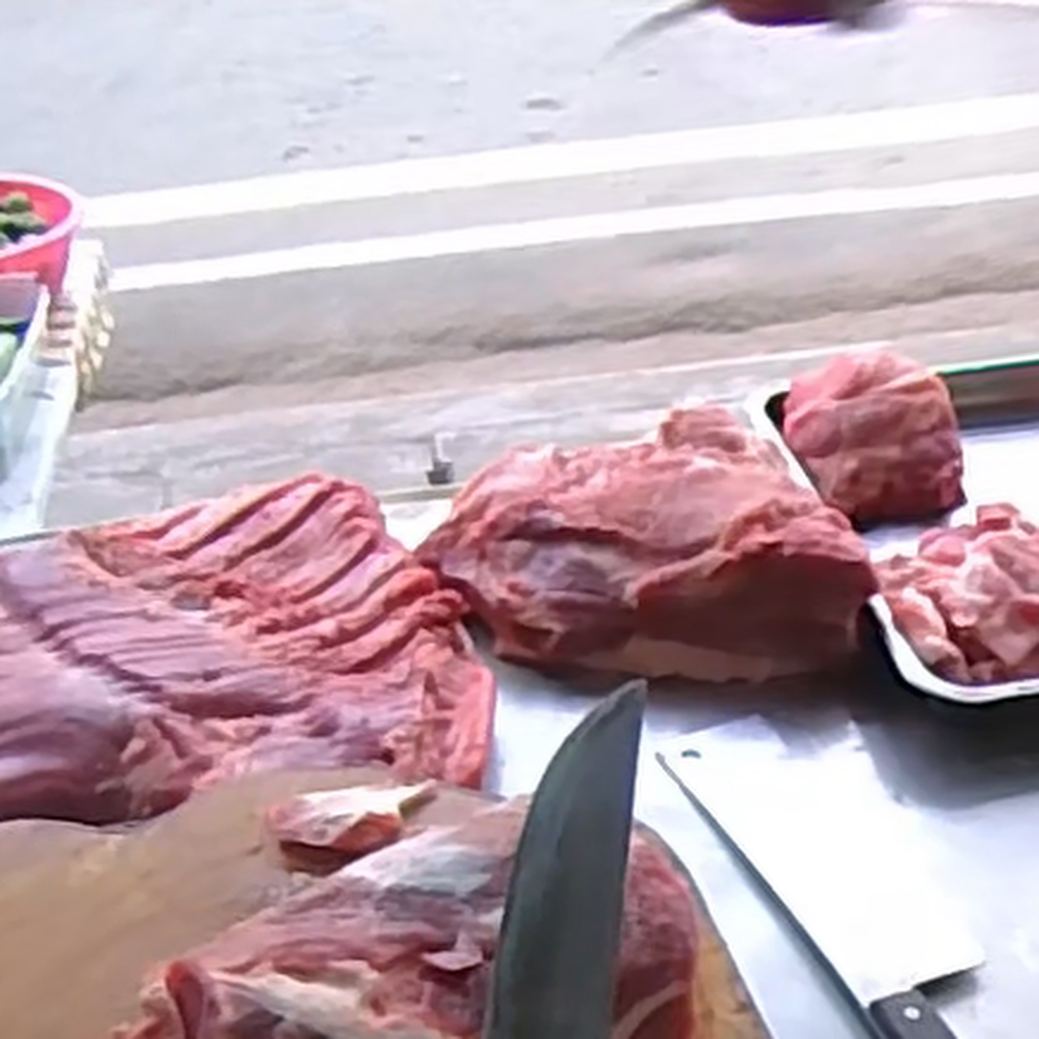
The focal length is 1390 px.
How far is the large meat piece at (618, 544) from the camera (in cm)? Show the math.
Edges: (461, 599), (853, 529)
Real size ≈ 26.9 cm
Size in pixels = √((853 − 461)² + (599 − 529)²) = 398 px
Depth = focal length × real size / size in pixels = 1390 × 26.9 / 398 = 93.9 cm
